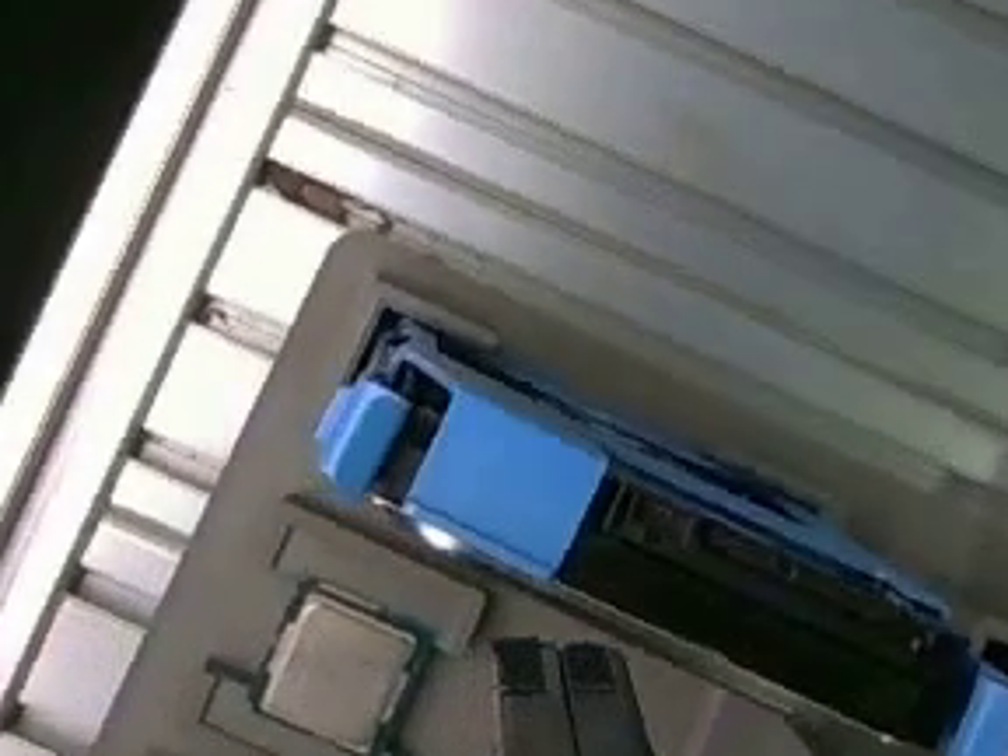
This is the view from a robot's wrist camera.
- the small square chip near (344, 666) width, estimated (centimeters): 3
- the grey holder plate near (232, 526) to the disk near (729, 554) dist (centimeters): 18
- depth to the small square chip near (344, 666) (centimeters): 35
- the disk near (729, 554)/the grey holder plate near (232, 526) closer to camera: disk
